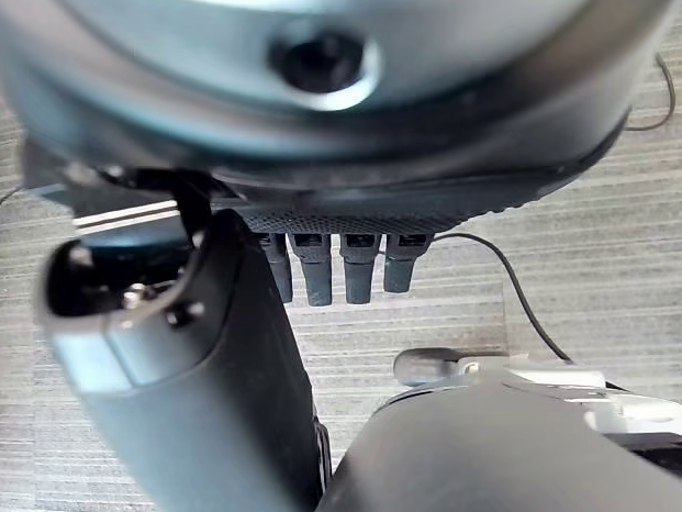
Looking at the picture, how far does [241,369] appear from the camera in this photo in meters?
0.057

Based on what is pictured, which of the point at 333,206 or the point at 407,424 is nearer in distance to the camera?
the point at 333,206

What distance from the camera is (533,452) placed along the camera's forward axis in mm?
79

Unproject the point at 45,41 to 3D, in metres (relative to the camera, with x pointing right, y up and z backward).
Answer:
(-0.038, 0.028, -0.043)

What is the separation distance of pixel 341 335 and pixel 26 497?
93.1cm

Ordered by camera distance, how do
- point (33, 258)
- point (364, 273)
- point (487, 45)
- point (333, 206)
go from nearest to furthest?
point (487, 45)
point (333, 206)
point (364, 273)
point (33, 258)

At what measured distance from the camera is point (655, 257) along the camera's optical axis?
560 millimetres

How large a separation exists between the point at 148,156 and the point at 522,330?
669mm

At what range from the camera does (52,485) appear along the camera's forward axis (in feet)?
2.595

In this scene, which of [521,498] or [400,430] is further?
[400,430]

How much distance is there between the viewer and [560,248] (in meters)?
0.588

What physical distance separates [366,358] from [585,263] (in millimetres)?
432

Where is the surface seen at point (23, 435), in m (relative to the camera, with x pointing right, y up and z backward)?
(-0.796, -0.451, -0.814)

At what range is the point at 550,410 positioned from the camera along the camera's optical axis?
10.8cm

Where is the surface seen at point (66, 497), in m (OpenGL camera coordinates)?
(-0.664, -0.584, -0.780)

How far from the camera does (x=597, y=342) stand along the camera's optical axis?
1.890 feet

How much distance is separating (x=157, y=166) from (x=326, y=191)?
2.9 centimetres

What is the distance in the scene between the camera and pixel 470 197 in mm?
71

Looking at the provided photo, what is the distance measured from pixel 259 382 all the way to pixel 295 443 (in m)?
0.019

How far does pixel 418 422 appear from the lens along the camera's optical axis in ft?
0.327

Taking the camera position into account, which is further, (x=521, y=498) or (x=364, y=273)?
(x=364, y=273)

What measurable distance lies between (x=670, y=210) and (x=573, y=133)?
71.6 centimetres

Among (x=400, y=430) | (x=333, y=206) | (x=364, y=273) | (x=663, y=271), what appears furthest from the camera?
(x=663, y=271)
